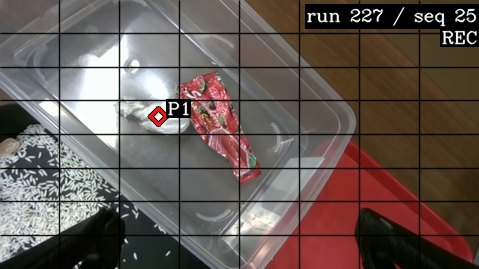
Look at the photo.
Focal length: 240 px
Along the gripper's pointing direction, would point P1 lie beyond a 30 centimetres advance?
Nope.
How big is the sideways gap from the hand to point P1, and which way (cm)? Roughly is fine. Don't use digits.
Eight centimetres to the left.
